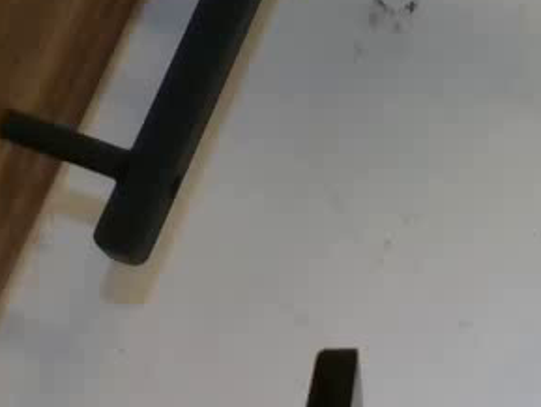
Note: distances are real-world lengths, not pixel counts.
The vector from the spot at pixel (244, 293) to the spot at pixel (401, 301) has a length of 2 in.
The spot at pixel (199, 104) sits 14 in from the camera.
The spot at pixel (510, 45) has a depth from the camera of 16 in.
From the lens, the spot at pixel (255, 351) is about 16 in away.
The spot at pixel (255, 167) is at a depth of 16 in.
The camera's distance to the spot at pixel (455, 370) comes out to 15 in.
